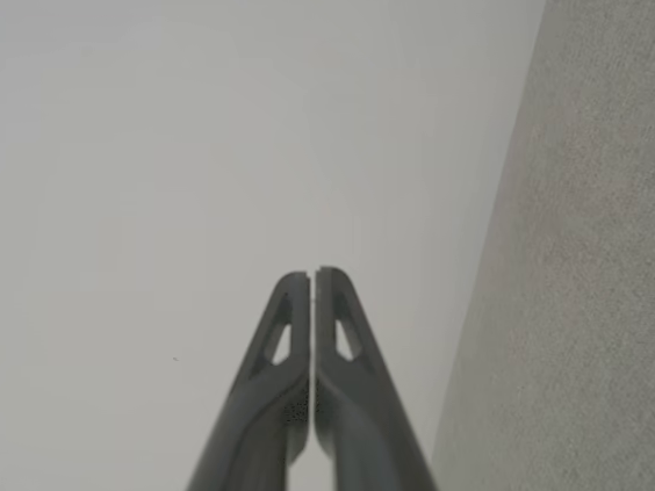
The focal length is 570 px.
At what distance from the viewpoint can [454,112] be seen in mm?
608

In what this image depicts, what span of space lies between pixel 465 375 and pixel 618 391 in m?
0.232

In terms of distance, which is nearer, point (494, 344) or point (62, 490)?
point (494, 344)

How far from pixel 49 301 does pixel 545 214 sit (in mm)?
623

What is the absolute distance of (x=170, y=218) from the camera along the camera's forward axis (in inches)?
26.47

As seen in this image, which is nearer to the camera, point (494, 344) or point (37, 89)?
point (494, 344)

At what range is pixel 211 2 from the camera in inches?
21.41

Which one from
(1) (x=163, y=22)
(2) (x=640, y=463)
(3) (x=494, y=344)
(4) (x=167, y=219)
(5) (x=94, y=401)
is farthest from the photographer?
(5) (x=94, y=401)

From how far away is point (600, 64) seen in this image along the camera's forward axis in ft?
0.896

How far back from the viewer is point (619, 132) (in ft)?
0.841

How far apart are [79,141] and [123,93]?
7.8cm

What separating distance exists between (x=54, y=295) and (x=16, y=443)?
293 millimetres

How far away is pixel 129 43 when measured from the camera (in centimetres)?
56.1

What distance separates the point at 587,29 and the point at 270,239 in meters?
0.464

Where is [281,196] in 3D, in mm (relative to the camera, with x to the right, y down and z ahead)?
(-53, -57, 663)

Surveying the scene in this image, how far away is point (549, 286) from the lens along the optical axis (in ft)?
1.065

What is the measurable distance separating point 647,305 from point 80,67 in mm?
548

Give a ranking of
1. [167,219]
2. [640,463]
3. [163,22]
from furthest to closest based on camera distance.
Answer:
[167,219] > [163,22] > [640,463]

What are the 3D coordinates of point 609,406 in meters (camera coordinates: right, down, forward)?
(0.124, 0.070, 0.265)

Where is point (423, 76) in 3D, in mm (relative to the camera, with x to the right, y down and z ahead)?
(100, -176, 587)

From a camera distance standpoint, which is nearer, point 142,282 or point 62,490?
point 142,282

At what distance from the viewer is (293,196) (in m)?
0.664

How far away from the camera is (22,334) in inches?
29.57
